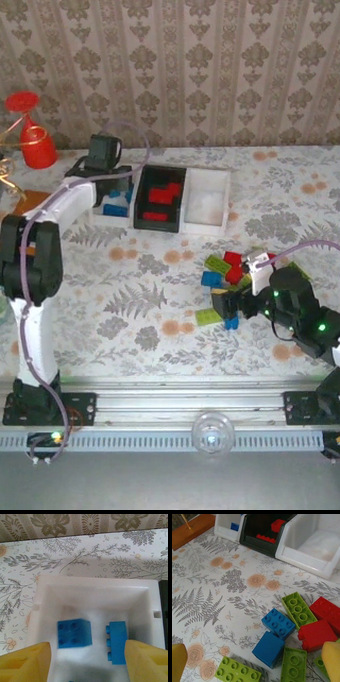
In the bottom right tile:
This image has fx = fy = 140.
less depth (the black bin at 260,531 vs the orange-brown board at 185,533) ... black bin
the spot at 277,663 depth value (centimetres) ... 20.6
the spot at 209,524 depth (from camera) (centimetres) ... 50.8
